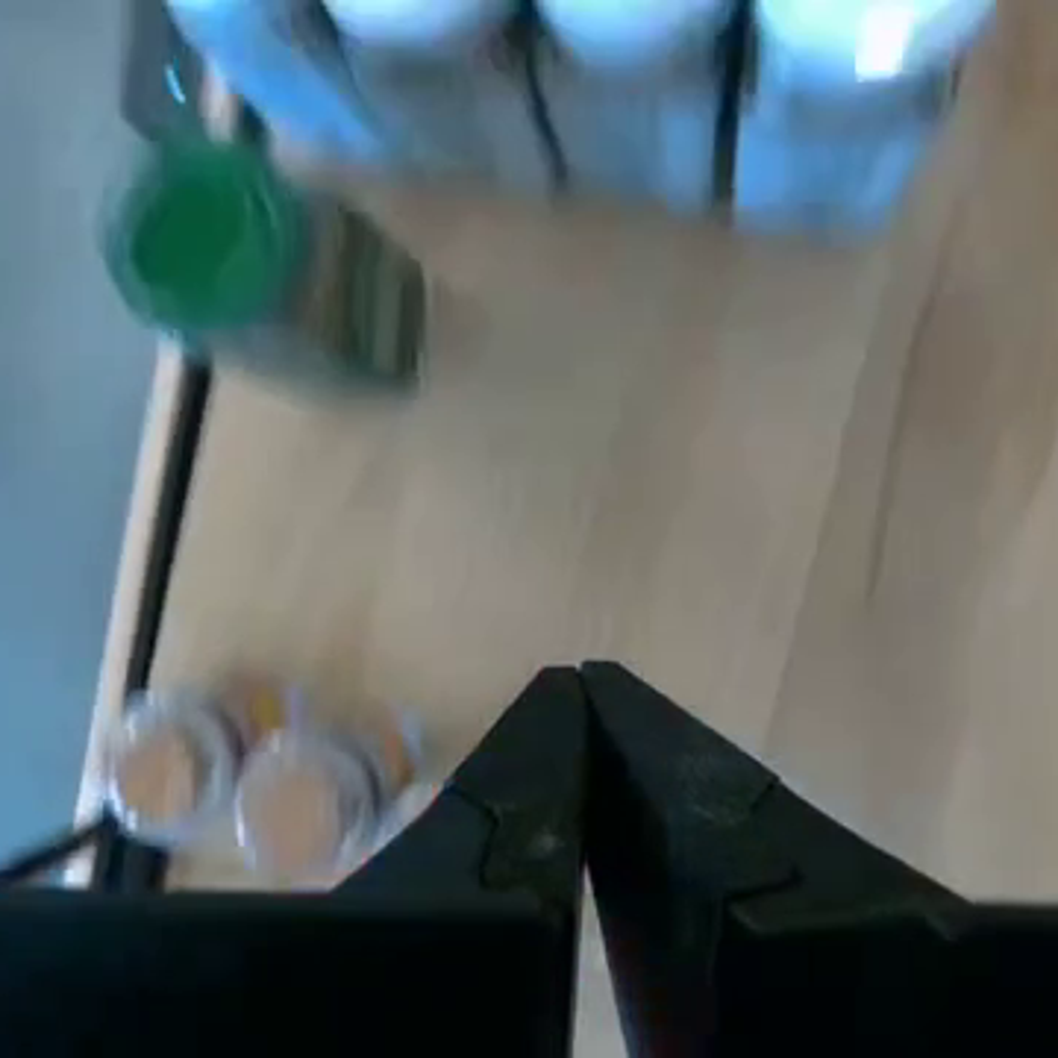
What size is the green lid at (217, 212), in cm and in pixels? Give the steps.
Physical size ≈ 4.0 cm
Edge pixels: (177, 331), (239, 147)
Size in pixels = √((239 − 177)² + (331 − 147)²) = 194 px
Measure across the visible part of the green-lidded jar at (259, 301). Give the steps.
Physical size ≈ 4.3 cm
Edge pixels: (221, 365), (322, 199)
Size in pixels = √((322 − 221)² + (365 − 199)²) = 194 px
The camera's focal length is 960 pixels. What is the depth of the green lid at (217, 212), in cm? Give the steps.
Depth = focal length × physical size / size in pixels = 960 × 4.0 / 194 = 19.8 cm
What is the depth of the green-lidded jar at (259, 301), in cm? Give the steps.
Depth = focal length × physical size / size in pixels = 960 × 4.3 / 194 = 21.3 cm
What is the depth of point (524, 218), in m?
0.288
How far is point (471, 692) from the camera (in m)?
0.292
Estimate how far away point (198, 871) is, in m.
0.349
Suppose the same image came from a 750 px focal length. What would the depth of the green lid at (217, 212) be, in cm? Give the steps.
Depth = focal length × physical size / size in pixels = 750 × 4.0 / 194 = 15.5 cm
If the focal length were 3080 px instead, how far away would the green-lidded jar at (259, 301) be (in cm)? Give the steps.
Depth = focal length × physical size / size in pixels = 3080 × 4.3 / 194 = 68.3 cm
